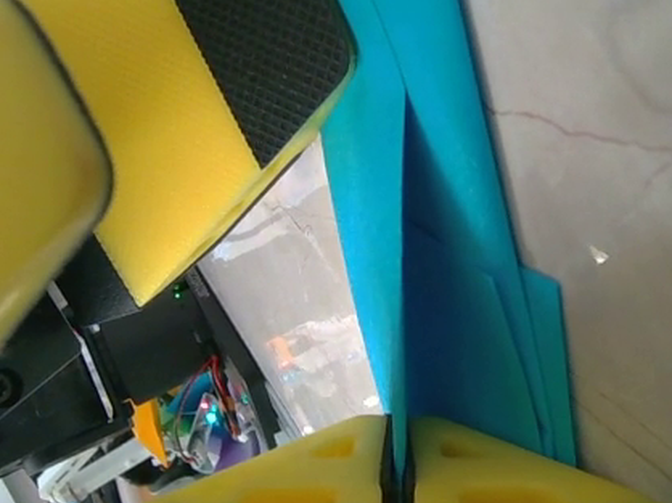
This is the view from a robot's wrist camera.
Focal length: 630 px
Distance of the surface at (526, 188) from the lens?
About 6.1 cm
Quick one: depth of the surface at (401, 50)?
About 6.6 cm
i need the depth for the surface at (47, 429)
About 36.1 cm
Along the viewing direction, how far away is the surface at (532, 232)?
About 6.3 cm
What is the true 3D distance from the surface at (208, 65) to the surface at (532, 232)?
About 4.7 cm
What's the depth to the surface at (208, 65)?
About 8.3 cm
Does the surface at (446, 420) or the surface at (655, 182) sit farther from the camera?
The surface at (446, 420)
